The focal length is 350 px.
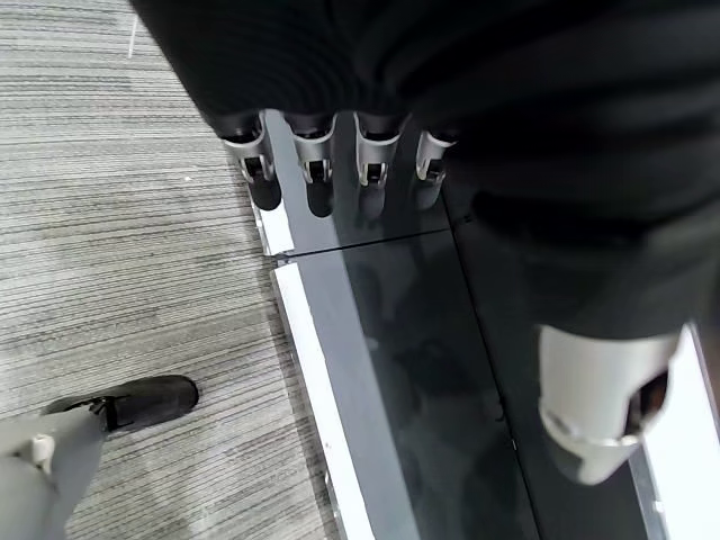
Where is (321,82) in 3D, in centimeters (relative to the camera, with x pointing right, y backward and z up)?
(-0.9, -7.3, 4.3)

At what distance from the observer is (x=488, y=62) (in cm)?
4.5

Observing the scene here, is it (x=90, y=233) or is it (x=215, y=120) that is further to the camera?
(x=90, y=233)

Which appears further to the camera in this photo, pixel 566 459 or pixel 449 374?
pixel 449 374

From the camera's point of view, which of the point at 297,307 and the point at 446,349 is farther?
the point at 446,349

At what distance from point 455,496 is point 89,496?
529mm

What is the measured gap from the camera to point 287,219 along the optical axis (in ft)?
1.647

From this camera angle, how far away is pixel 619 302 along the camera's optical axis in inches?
1.81

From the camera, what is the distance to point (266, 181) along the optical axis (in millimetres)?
182

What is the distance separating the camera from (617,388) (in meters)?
0.054

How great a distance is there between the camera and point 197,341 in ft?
1.879

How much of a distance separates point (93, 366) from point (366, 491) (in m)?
0.429

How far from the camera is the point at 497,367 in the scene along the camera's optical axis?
62.1 centimetres

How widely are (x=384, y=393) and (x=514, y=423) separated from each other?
26.2 centimetres

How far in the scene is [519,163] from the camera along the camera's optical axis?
0.050 m

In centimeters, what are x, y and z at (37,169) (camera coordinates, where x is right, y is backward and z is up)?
(-48.4, -51.9, 18.0)

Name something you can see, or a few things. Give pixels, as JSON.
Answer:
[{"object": "dark bottom shelf", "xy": [417, 370]}]

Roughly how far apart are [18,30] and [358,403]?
77.5 centimetres
